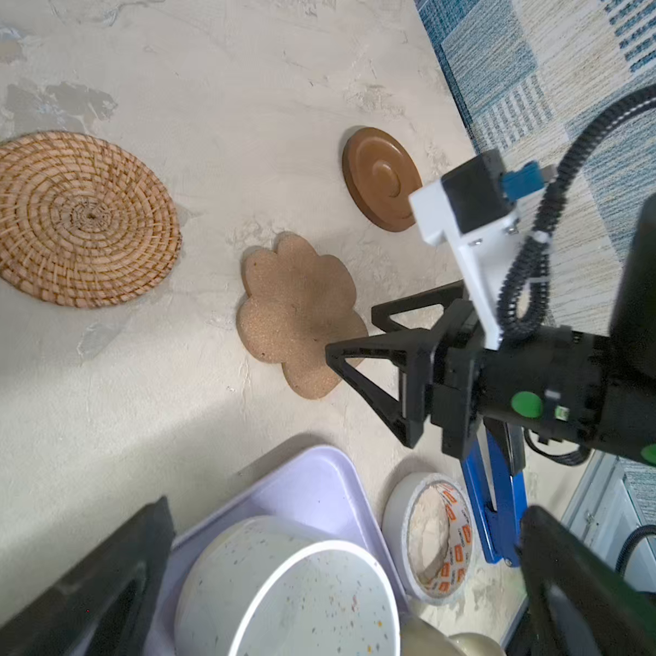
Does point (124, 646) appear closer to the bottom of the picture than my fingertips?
Yes.
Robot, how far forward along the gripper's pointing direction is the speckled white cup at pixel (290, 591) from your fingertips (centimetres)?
7.6 cm or so.
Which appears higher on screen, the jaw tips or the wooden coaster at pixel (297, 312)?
The wooden coaster at pixel (297, 312) is higher in the image.
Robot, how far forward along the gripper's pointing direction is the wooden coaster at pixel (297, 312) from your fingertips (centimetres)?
20.9 cm or so.
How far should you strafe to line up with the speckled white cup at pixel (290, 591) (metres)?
0.033 m to the left, roughly.
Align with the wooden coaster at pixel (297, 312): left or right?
Hmm, left.
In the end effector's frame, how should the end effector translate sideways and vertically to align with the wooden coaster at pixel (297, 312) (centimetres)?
You'd move 3.5 cm to the left and 4.4 cm down.
